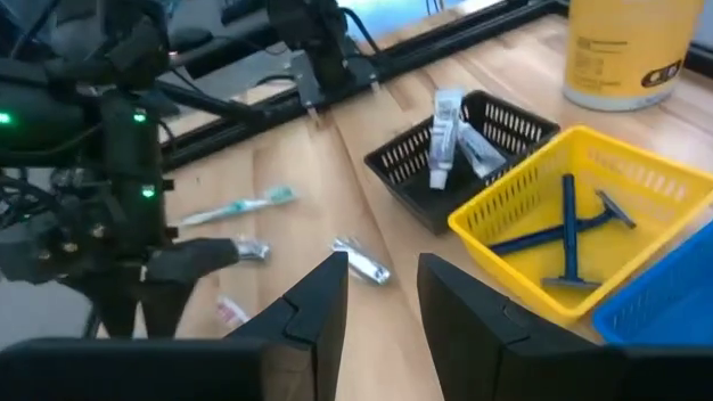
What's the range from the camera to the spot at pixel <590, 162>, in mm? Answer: 324 millimeters.
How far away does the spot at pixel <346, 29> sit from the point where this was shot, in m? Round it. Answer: 0.54 meters.
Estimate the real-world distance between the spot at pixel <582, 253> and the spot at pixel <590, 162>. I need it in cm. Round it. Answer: 8 centimeters.
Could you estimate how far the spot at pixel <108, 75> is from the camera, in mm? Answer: 251 millimeters.
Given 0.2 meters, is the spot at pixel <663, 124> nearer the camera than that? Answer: No.
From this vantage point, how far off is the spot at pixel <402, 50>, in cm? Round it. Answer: 61 centimeters.
